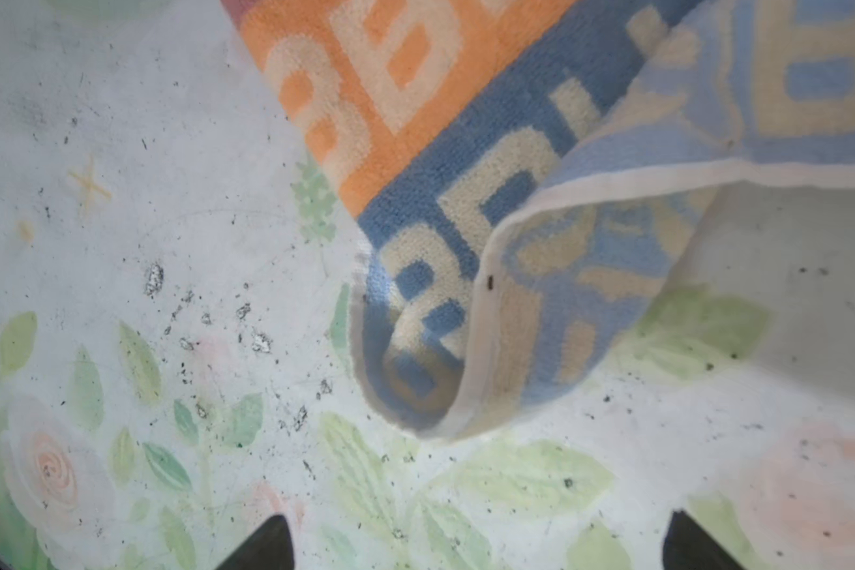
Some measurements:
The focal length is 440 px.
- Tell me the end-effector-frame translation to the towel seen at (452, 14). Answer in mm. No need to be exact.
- To get to the towel seen at (452, 14): 5 millimeters to the left, 96 millimeters up and 72 millimeters forward.
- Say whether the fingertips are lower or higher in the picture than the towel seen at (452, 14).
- In the picture, the fingertips appear lower than the towel seen at (452, 14).
